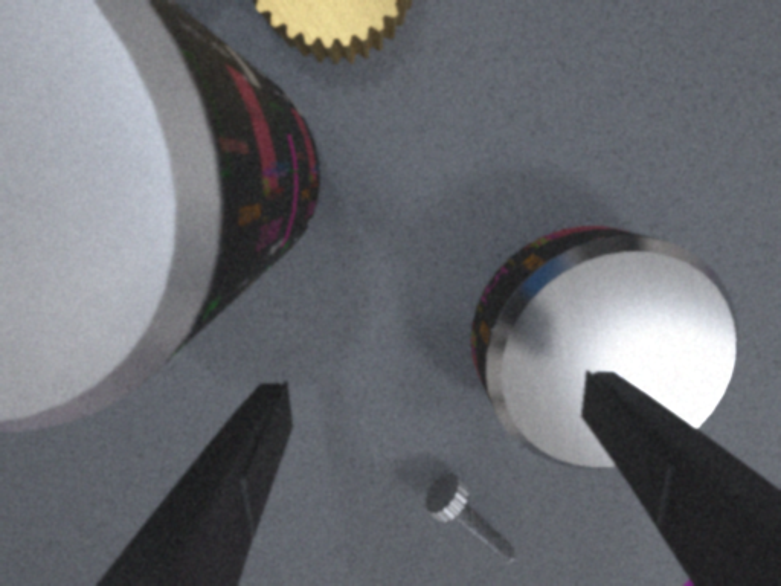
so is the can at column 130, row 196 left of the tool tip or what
yep

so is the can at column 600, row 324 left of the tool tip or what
nope

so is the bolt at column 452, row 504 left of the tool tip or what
nope

